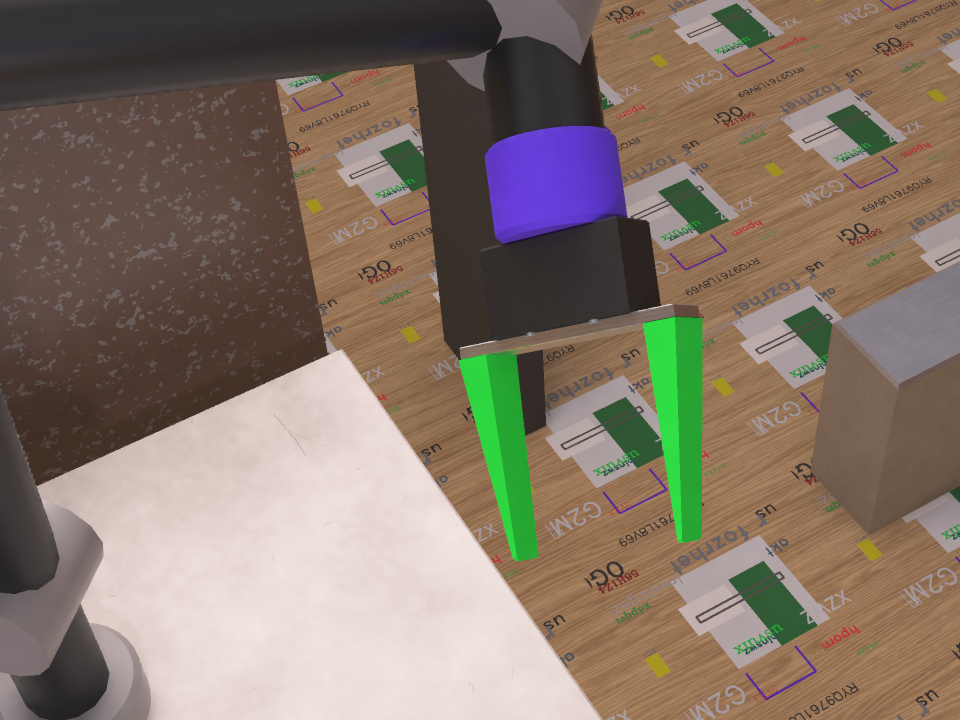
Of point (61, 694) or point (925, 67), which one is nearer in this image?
point (61, 694)

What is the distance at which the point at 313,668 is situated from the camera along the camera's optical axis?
1.024 m

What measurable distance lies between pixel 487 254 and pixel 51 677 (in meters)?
0.378

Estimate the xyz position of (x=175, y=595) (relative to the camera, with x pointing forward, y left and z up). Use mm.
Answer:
(1065, 195, -151)

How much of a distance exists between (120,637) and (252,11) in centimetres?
46.8

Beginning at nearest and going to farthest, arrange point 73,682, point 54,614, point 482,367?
point 482,367 → point 54,614 → point 73,682

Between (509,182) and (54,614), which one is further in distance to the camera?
(54,614)

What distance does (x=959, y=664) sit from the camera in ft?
6.558

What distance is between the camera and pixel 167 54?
670 millimetres

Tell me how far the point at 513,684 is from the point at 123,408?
0.390 m

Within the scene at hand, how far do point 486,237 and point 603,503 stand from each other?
0.401 metres

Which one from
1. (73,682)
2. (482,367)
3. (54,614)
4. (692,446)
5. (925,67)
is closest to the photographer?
(692,446)

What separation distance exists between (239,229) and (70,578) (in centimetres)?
34.4

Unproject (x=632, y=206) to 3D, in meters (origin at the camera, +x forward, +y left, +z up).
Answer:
(2.555, -0.234, 0.236)

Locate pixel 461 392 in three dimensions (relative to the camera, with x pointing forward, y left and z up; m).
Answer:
(2.328, 0.026, -0.045)

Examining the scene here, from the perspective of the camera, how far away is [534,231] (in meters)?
0.734

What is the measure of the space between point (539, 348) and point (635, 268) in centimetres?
6.6

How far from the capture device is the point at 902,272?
2430 millimetres

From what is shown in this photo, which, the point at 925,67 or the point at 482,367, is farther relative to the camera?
the point at 925,67

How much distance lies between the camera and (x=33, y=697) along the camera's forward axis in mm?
953

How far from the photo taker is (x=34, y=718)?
3.189 ft

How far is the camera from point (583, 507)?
218.5 cm

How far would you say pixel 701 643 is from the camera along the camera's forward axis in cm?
203.9
